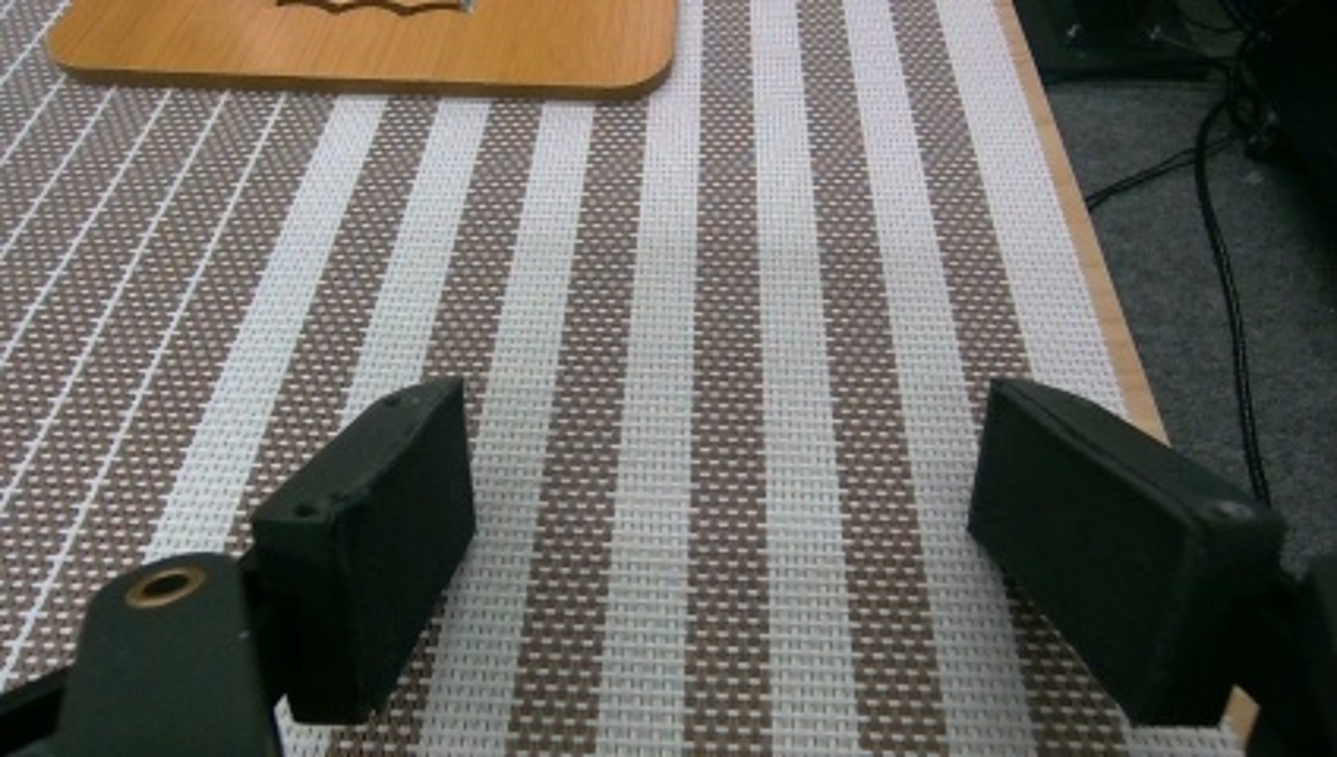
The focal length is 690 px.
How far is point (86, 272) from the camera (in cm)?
12.6
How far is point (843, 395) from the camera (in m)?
0.113
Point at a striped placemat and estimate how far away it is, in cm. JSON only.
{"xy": [726, 275], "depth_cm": 12.5}
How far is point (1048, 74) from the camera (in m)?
1.156
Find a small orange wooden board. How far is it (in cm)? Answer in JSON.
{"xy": [550, 48], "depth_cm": 15.2}
